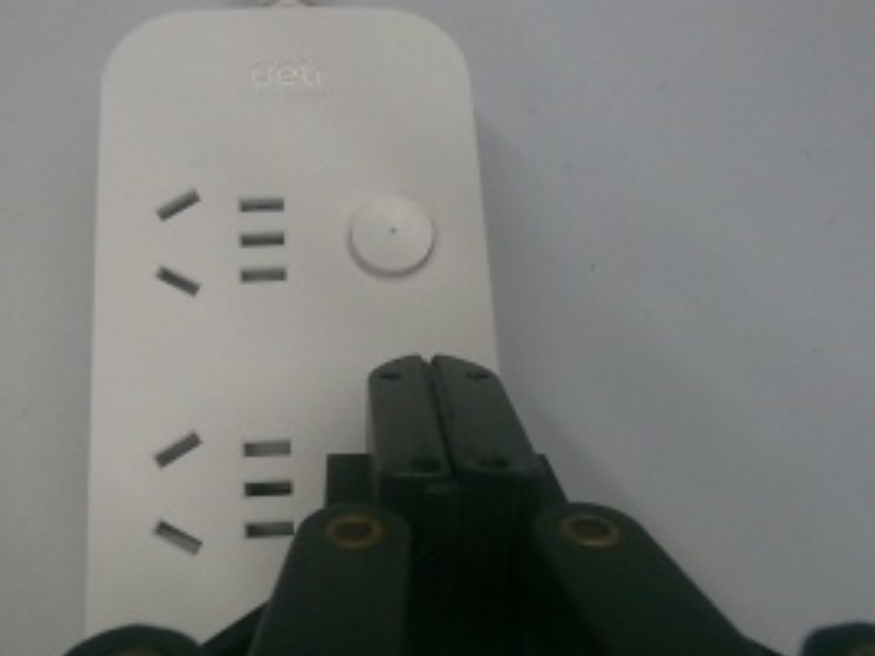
1. Would the gripper, opening to 0.96 inches, be wide enough for the round white button at pixel column 390, row 226? Write 1 for yes and 0 for no.
1
2. camera fixed. does the power strip at pixel column 295, row 252 move left or right to get centred horizontally?
Right
